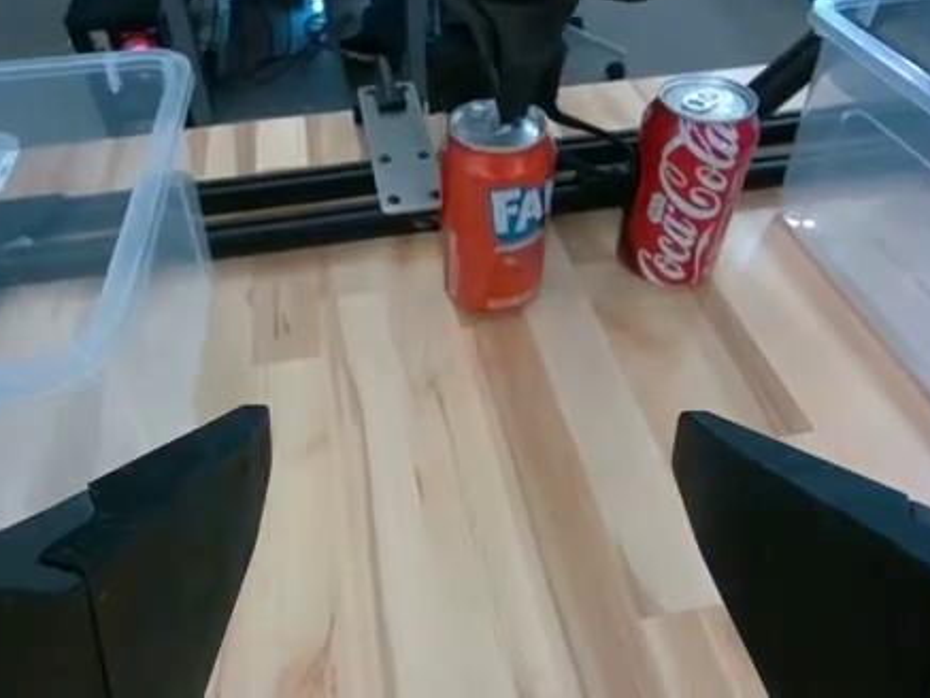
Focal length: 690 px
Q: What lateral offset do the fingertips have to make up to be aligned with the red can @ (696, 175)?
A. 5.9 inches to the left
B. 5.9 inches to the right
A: B
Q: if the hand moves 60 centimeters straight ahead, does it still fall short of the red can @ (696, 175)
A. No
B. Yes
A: A
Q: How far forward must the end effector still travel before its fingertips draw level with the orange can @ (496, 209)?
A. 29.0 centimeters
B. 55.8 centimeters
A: A
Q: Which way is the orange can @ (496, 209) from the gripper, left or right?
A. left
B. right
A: B
